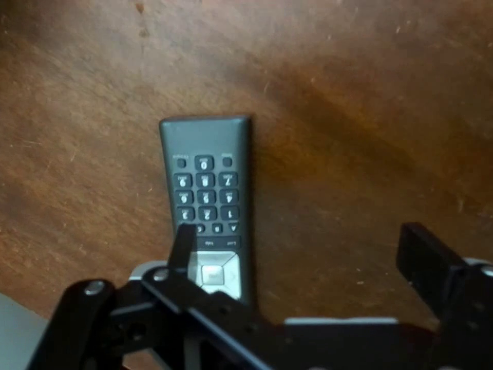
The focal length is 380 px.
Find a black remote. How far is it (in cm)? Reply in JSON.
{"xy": [204, 140], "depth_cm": 21.2}
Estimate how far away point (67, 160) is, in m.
0.24
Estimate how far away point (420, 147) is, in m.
0.22
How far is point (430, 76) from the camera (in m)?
0.21
